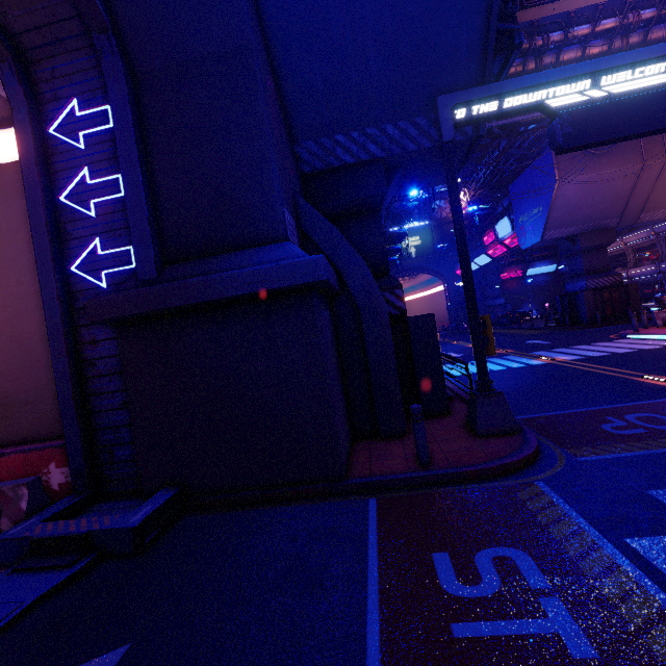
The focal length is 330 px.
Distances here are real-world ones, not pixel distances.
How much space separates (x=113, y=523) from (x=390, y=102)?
10432 mm

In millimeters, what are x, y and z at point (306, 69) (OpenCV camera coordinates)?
(-622, -6186, 7809)

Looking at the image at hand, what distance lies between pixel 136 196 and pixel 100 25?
3.13m

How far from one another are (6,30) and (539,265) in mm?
62493

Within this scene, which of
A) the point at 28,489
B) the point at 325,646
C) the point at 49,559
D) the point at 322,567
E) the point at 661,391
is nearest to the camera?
the point at 325,646

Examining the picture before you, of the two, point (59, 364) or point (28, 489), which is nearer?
point (28, 489)

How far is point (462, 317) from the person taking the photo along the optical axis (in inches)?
1989

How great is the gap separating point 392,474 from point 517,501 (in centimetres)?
192

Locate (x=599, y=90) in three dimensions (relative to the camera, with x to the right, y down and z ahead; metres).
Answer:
(5.46, -4.97, 6.81)

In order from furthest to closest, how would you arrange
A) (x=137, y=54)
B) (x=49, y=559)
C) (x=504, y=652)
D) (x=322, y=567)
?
1. (x=137, y=54)
2. (x=49, y=559)
3. (x=322, y=567)
4. (x=504, y=652)

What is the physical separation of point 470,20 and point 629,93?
11.9ft

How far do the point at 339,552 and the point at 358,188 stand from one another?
8.63 meters

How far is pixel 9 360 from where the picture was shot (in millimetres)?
7574

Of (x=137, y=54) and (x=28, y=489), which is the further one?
(x=137, y=54)

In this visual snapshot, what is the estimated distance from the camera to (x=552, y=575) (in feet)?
11.1

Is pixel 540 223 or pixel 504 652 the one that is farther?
pixel 540 223

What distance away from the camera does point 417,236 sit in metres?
55.8

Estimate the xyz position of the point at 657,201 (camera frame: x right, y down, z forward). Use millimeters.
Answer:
(24640, -10006, 25312)

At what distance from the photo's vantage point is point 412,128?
8750 millimetres

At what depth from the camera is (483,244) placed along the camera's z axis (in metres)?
39.5

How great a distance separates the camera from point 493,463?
5602 millimetres

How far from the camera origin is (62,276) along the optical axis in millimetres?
6773

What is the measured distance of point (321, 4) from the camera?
278 inches
